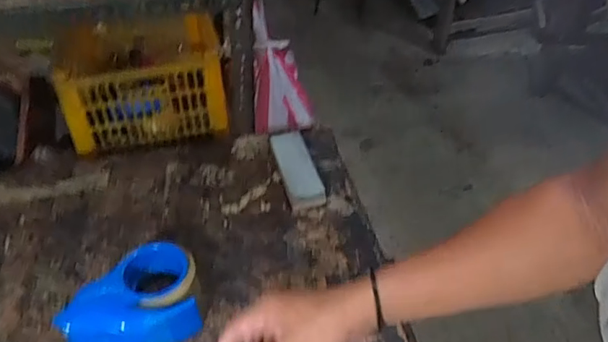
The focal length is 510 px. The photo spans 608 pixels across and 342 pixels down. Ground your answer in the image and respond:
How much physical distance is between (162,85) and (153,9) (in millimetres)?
192

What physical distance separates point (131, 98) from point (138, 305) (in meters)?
0.448

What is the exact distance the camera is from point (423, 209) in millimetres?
1908

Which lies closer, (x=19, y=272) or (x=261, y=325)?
(x=261, y=325)

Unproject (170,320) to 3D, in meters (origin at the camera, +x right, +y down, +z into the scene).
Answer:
(-0.150, 0.168, 0.566)

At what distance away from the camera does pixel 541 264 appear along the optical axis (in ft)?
1.394

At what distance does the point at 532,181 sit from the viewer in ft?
6.743

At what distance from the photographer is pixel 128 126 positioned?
0.940 meters

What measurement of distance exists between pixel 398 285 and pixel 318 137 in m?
0.448

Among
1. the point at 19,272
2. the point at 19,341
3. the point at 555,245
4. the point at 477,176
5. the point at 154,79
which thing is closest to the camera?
the point at 555,245

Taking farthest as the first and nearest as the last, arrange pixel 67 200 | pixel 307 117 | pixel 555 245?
1. pixel 307 117
2. pixel 67 200
3. pixel 555 245

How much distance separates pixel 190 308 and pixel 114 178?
320mm

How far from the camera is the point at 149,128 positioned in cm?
95.4

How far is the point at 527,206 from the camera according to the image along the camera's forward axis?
42.2 cm

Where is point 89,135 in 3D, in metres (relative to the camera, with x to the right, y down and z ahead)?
(-0.382, -0.063, 0.895)

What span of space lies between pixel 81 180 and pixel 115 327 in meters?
0.321

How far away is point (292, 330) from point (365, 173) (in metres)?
1.573

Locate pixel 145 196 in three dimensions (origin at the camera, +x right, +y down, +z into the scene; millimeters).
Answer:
(-247, 39, 786)

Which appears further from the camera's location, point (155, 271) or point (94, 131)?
point (94, 131)

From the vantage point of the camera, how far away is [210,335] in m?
0.600

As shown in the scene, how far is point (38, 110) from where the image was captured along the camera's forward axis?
1.174 metres

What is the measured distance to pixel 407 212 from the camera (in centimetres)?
187.6

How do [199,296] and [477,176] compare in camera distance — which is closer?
[199,296]
